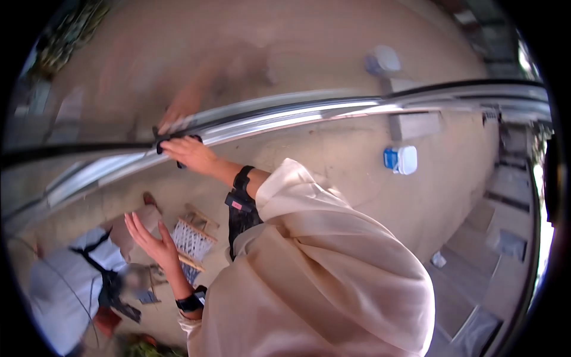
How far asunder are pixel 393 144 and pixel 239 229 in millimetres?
1641

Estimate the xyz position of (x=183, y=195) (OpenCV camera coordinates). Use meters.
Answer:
(-0.677, 0.104, 1.171)

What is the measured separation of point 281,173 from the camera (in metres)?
0.33

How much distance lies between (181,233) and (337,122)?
1.40m

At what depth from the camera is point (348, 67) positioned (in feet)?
4.13

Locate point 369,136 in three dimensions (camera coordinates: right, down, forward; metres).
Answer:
(0.792, -0.387, 1.452)

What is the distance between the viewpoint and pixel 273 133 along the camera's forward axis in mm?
1299

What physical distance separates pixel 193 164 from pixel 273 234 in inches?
10.00

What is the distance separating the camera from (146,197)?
3.611 feet

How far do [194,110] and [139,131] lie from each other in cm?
97.6

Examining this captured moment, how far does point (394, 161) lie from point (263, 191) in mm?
1559

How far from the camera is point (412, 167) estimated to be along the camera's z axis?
4.583 feet

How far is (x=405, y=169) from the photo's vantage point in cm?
136.7

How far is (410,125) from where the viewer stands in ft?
4.70

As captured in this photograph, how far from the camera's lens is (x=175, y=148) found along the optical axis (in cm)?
38.5

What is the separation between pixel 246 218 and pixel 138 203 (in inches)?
43.96

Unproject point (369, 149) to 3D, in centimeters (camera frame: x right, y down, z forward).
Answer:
(80.9, -27.6, 149.8)

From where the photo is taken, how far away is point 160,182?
3.471ft
